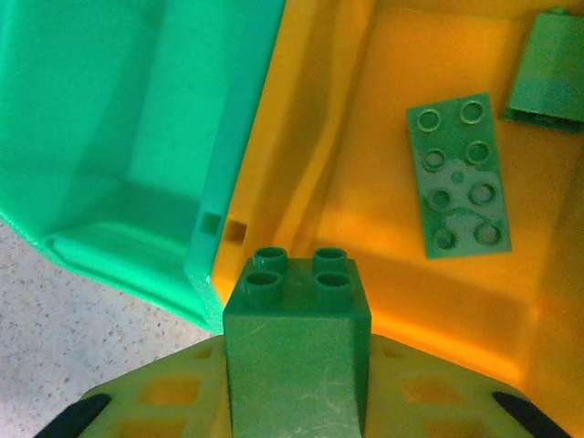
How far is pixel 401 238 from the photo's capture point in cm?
16.5

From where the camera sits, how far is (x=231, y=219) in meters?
0.108

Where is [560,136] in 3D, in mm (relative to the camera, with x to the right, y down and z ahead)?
(111, -36, 147)

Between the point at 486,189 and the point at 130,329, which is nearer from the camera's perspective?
the point at 486,189

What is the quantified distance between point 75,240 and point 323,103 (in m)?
0.137

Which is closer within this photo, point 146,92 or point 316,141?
point 316,141

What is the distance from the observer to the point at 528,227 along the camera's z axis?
150 mm

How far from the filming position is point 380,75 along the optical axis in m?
0.167

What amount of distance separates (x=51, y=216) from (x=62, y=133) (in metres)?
0.041

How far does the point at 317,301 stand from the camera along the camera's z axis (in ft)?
0.257

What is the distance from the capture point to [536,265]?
0.150 m

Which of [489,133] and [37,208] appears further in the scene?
[37,208]

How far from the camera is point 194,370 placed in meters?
0.072

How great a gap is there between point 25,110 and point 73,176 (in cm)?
3.8

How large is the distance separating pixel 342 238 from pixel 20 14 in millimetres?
162

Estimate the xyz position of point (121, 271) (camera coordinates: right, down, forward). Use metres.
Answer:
(-0.081, 0.023, 0.168)

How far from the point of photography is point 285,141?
4.33 inches

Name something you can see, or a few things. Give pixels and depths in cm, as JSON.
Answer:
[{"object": "yellow-orange bin", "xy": [310, 109], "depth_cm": 12.0}, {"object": "flat green lego", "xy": [458, 176], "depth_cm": 14.0}]
